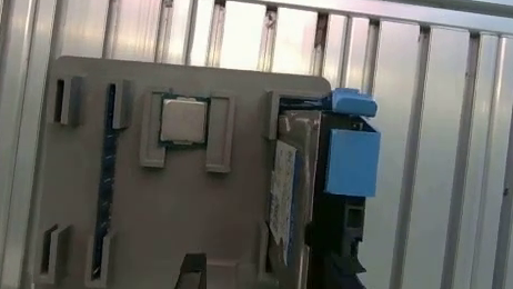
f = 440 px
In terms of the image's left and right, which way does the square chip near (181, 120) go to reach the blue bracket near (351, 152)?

right

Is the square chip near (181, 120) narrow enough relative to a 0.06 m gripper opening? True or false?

true

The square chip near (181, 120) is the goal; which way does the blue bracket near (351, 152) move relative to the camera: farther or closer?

farther

